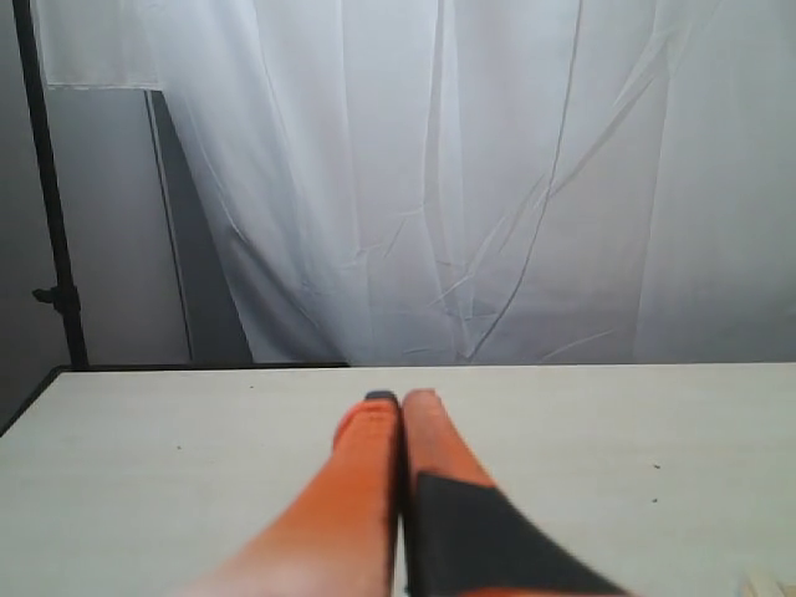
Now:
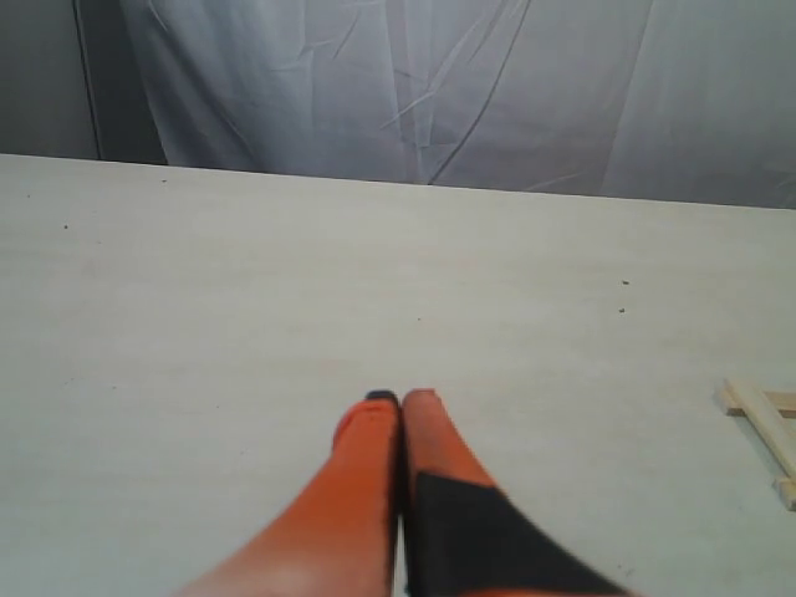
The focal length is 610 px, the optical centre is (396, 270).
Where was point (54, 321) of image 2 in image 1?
[181, 550]
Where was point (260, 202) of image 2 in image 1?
[332, 402]
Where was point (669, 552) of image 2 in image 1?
out of view
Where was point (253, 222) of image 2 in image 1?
[327, 425]
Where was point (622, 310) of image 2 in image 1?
[655, 500]
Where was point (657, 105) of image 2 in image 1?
[674, 269]
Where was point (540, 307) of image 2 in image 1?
[580, 501]
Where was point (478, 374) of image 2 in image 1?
hidden
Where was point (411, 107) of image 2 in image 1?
[453, 288]
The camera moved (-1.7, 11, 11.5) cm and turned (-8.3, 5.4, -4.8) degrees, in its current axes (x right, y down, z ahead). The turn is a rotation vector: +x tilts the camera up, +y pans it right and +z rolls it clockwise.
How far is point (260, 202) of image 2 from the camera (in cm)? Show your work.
Same point in image 1: (332, 402)
Lens distortion: small
With the camera's turn undone = (332, 402) rotated by (8.3, -5.4, 4.8) degrees = (268, 305)
Parallax in y = 305 - 202 = 103 px
Pixels from centre = 305 - 270 = 35 px
Depth = (focal length · move down - pixels from centre · move ahead) / parallax = (610 · 11 - 35 · 11.5) / 103 = (6710 - 402.5) / 103 = 6307.5 / 103 = 61.2 cm
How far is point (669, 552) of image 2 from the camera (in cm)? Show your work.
Same point in image 1: out of view, so can't triangulate
Estimated depth ≈ 31.5 cm
